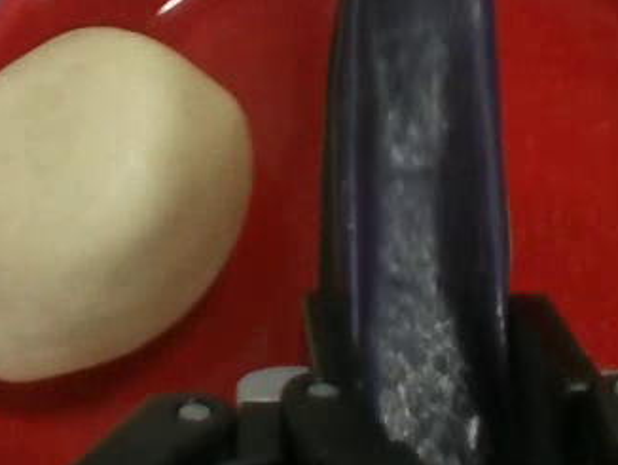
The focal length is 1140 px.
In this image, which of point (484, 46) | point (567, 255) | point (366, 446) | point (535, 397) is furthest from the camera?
point (567, 255)

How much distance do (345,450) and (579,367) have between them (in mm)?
45

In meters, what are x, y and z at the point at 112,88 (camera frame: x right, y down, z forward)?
(-0.044, -0.033, 0.257)

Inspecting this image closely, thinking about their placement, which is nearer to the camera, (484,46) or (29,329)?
(484,46)

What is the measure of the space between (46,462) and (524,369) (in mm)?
163

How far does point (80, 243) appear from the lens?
0.819 feet

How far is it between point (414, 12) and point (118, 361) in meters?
0.151

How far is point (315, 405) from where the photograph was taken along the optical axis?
0.132 m

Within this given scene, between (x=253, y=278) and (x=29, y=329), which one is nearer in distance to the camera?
(x=29, y=329)

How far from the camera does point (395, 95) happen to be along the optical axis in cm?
18.4

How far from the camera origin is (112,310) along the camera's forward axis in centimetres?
25.9

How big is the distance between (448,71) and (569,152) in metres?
0.122

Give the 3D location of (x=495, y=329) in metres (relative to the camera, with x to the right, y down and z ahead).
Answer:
(0.028, 0.015, 0.179)

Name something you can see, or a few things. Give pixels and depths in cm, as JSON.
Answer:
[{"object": "pale yellow potato", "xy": [91, 200], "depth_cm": 24.9}, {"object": "long purple eggplant", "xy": [427, 92], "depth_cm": 18.4}]

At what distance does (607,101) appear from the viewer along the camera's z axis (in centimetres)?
29.9

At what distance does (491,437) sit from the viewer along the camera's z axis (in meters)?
0.176

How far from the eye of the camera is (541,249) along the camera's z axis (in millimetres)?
294

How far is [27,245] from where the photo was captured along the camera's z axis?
0.251 metres
